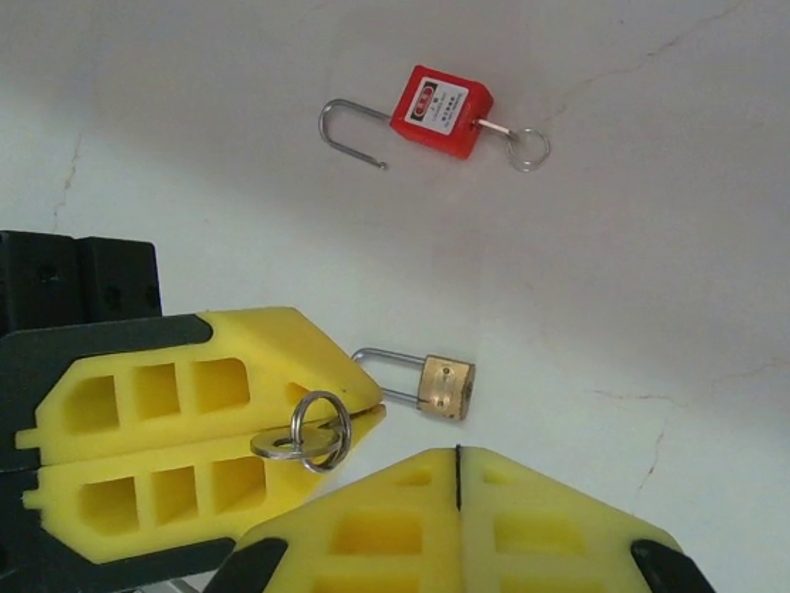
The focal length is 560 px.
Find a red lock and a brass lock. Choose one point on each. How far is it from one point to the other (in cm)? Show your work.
Red lock: at (436, 114), depth: about 30.3 cm
Brass lock: at (446, 378), depth: about 29.3 cm
Gap across the image: about 14.2 cm
Depth gap = 30.3 - 29.3 = 1.0 cm
Total distance = sqrt(gap across the image^2 + depth gap^2) = sqrt(14.2^2 + 1.0^2) = 14.2 cm
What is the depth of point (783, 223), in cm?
25.7
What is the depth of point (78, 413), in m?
0.108
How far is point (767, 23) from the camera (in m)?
0.270
